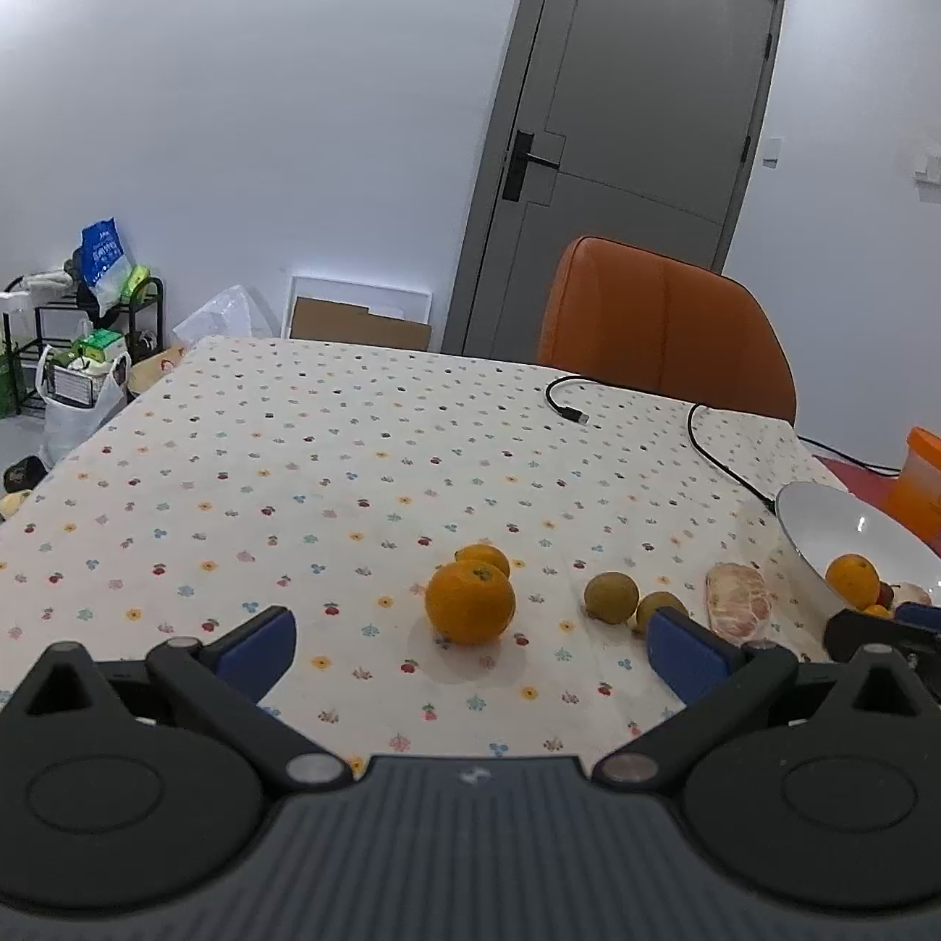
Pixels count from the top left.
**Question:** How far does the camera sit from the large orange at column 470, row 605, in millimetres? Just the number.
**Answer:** 215

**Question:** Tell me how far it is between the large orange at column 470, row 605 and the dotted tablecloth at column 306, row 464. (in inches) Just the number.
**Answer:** 6.3

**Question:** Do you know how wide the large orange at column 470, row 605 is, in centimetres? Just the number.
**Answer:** 3.8

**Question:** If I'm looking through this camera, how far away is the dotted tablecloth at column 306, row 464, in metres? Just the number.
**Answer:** 0.321

